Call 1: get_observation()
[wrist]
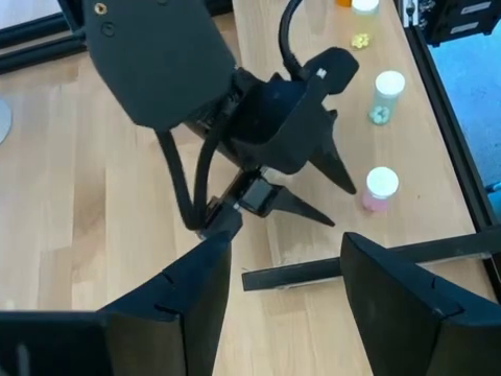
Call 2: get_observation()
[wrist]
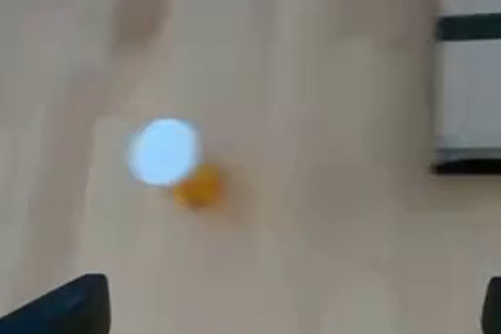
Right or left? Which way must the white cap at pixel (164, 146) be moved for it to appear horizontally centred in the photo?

Right

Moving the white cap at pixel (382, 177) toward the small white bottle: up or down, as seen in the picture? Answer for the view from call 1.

Up

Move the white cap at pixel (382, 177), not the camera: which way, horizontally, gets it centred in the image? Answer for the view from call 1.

Left

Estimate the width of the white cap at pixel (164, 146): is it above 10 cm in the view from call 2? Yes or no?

No

